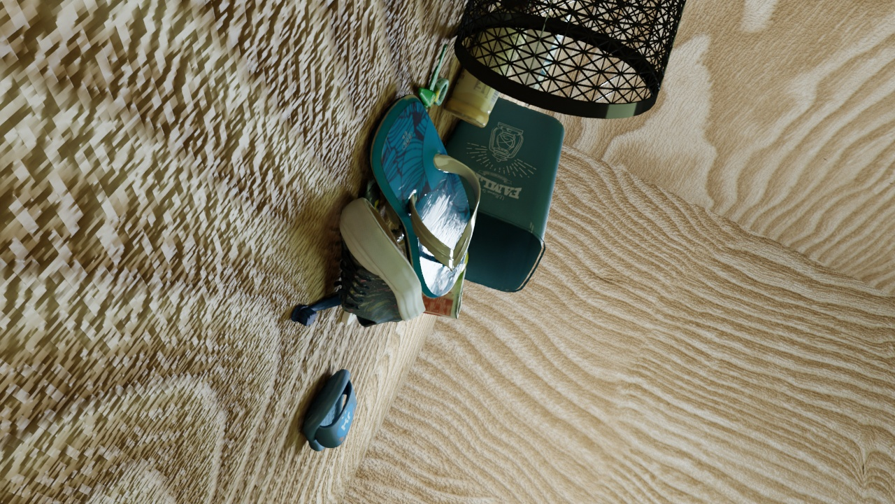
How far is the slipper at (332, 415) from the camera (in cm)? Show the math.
Edge pixels: (348, 370), (314, 450)
Physical span parallel to the image plane ≈ 12.6 cm
Span in the image = √((348 - 314)² + (450 - 370)²) = 87 px
Focal length ≈ 640 px
Depth = focal length × physical span / span in the image = 640 × 12.6 / 87 = 92.7 cm
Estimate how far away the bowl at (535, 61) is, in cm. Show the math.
Edge pixels: (543, 24), (518, 82)
Physical span parallel to the image plane ≈ 11.1 cm
Span in the image = √((543 - 518)² + (82 - 24)²) = 63 px
Depth = focal length × physical span / span in the image = 640 × 11.1 / 63 = 112.8 cm
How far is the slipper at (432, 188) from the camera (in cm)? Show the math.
Edge pixels: (390, 107), (462, 272)
Physical span parallel to the image plane ≈ 18.5 cm
Span in the image = √((462 - 390)² + (272 - 107)²) = 180 px
Depth = focal length × physical span / span in the image = 640 × 18.5 / 180 = 65.8 cm
